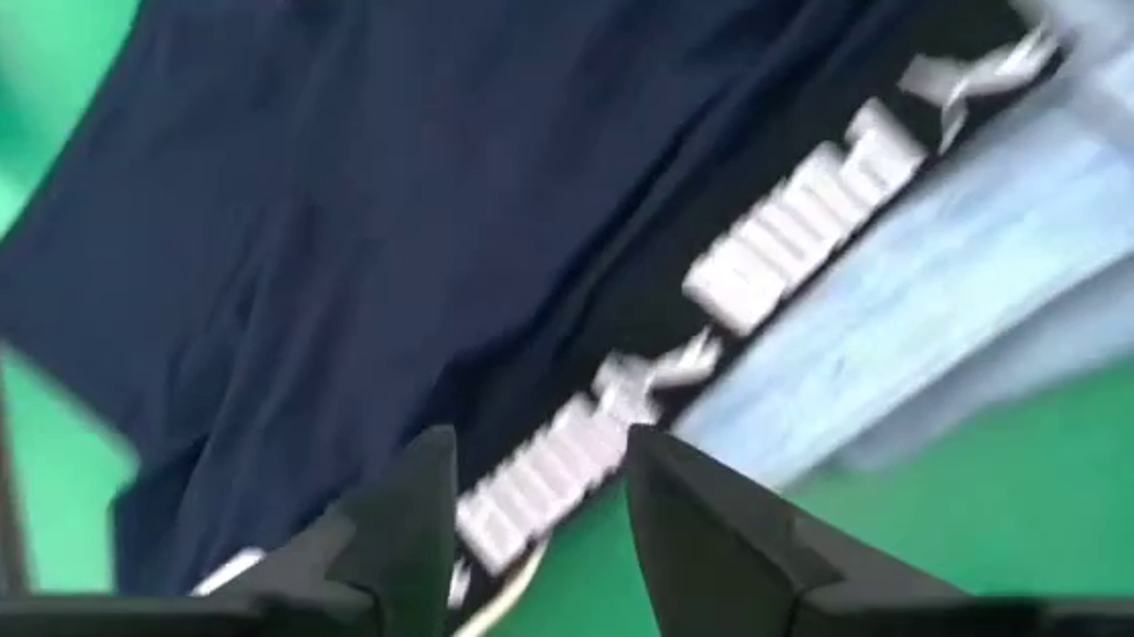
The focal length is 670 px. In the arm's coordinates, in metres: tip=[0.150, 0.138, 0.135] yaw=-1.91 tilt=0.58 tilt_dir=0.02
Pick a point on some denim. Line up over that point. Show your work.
Denim: pixel (1012, 228)
Spot straight below the gripper: (595, 463)
Offset right in the picture ≈ 0.127 m
Offset up in the picture ≈ 0.069 m
Picture right, in the arm's axes = (cos(yaw), sin(yaw)) = (cos(-1.91), sin(-1.91)) = (-0.333, -0.943)
Picture up, in the arm's axes = (-sin(yaw), cos(yaw)) = (0.943, -0.333)
Move = offset right · picture right + offset up · picture up = 0.127 · (-0.333, -0.943) + 0.069 · (0.943, -0.333) = (0.023, -0.143) m
Target = tip + move = (0.150, 0.138) + (0.023, -0.143) = (0.173, -0.005) m
Distance to move = √(0.023² + (-0.143)²) = 0.145 m
Lined up to begin with (within 0.02 m)? 0.145 ≥ 0.02, so no
